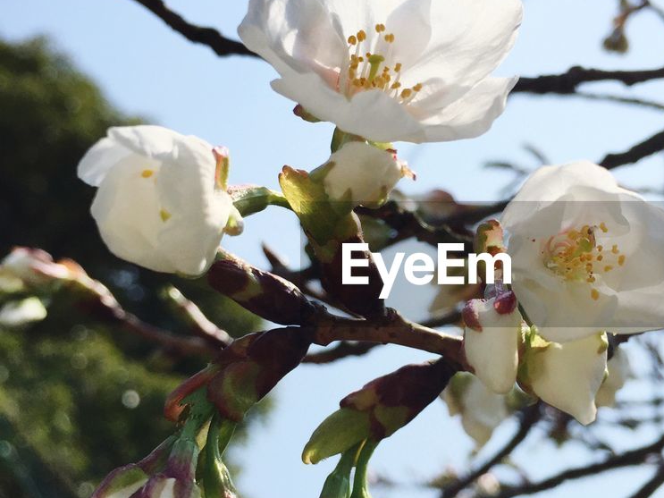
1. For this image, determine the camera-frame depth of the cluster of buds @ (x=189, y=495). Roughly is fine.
Around 127 millimetres
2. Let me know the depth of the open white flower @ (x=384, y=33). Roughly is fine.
Around 157 millimetres
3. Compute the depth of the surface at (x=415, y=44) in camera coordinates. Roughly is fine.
Around 156 millimetres
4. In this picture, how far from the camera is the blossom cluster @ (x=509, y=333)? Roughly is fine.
Around 130 millimetres
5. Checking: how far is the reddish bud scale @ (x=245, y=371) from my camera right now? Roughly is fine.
Around 132 millimetres
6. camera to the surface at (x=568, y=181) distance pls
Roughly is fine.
Around 137 millimetres
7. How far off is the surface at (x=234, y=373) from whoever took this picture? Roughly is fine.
Around 132 millimetres
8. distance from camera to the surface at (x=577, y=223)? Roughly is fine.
Around 141 millimetres
